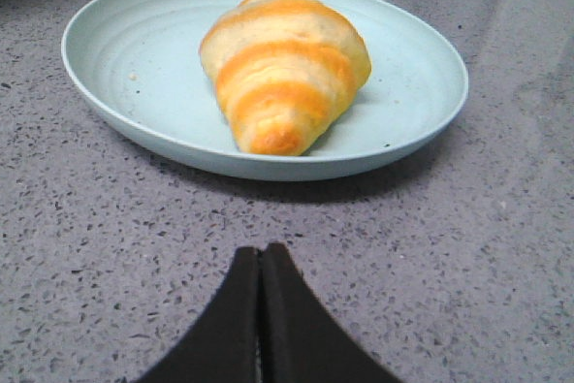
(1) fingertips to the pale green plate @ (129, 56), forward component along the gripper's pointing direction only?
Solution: About 17.1 cm
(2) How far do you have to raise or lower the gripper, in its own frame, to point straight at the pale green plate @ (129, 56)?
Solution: 2.7 cm up
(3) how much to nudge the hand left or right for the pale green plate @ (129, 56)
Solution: 7.6 cm to the left
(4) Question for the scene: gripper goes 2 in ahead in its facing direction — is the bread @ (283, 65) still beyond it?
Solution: Yep
